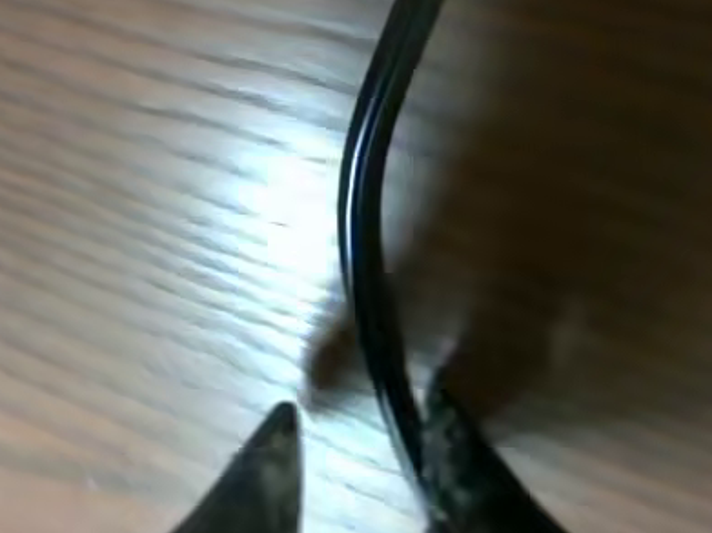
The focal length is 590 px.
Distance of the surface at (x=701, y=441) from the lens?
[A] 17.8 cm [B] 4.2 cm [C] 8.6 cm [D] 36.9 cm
C
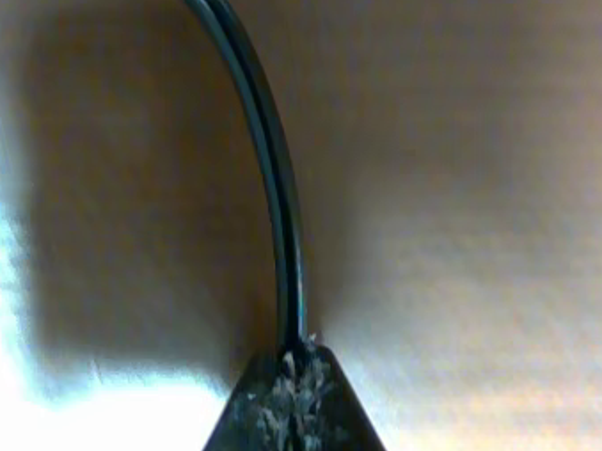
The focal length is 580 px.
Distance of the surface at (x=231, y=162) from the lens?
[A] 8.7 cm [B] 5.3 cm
A
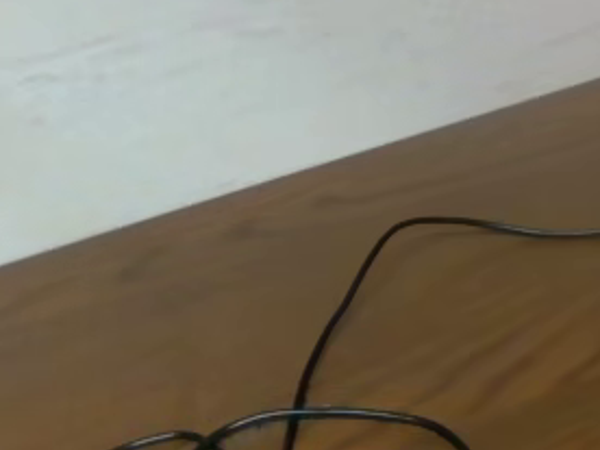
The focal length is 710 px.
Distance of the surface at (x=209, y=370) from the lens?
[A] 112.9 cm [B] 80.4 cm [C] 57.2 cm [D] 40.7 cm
D
